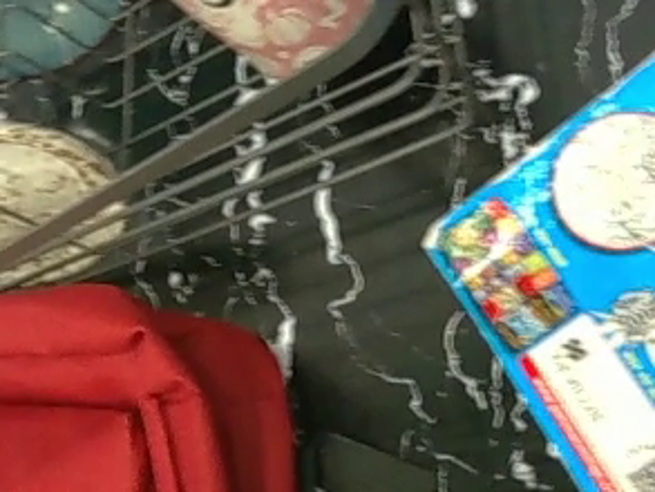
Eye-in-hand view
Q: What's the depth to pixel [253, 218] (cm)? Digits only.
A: 40.4
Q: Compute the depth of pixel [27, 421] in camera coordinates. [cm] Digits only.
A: 37.1
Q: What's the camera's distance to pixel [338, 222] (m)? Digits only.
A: 0.377
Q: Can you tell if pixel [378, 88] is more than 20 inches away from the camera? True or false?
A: False
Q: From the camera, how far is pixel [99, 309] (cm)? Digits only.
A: 35.1
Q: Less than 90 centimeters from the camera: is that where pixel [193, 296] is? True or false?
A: True
